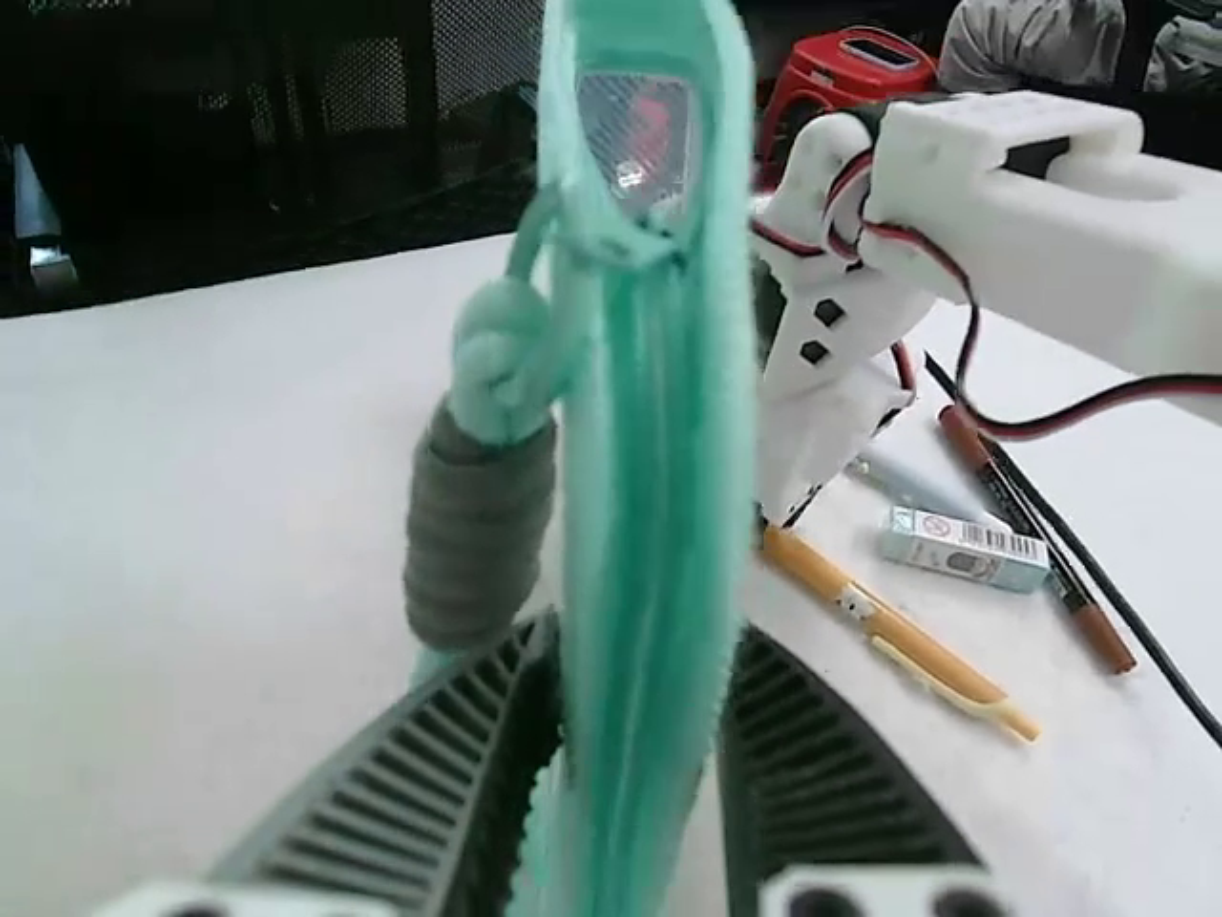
Q1. Determine whether the small eraser box is wider than 4.1 centimeters. True or false?
A1. false

Q2. What depth does the camera see the brown pen at?
A2. 31.5 centimeters

Q3. Roughly how long would you say the small eraser box is?
A3. 6.2 centimeters

